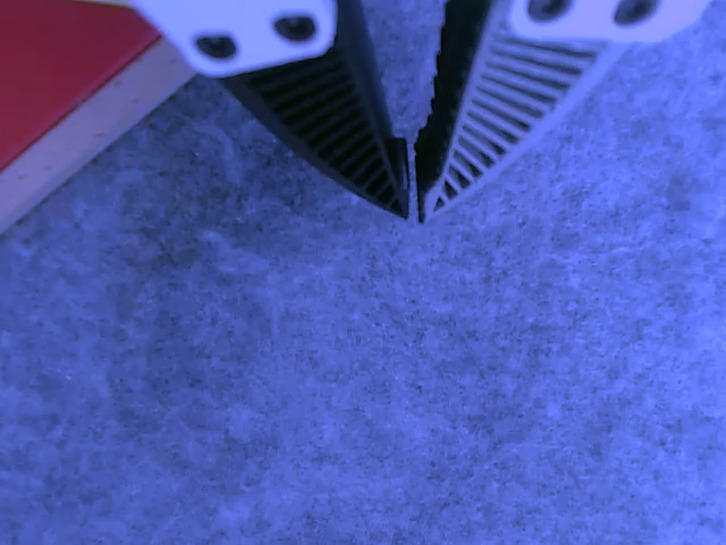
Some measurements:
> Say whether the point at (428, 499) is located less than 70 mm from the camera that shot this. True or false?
False.
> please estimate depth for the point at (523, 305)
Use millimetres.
135
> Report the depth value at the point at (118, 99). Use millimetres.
126
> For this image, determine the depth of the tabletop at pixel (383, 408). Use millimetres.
139
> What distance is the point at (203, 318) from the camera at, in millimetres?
137
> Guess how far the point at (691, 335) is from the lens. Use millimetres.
135
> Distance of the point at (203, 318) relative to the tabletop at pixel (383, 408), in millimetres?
54
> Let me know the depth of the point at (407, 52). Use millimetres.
130
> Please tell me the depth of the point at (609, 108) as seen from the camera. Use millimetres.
128
